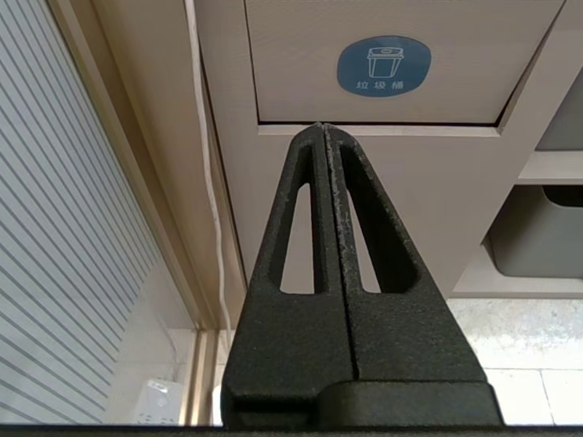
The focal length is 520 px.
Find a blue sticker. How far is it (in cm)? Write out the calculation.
Position in the image: (385, 62)
Endpoints: (338, 66), (429, 66)
Span in pixels = 429 − 338 = 91 px
Physical span ≈ 10.1 cm
Distance from the camera = focal length × physical span ÷ span in pixels = 520 × 10.1 ÷ 91 = 57.7 cm
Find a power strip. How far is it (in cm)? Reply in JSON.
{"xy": [158, 404], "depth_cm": 71.0}
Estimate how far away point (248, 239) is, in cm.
87.2
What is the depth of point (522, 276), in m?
1.076
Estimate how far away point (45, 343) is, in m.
0.397
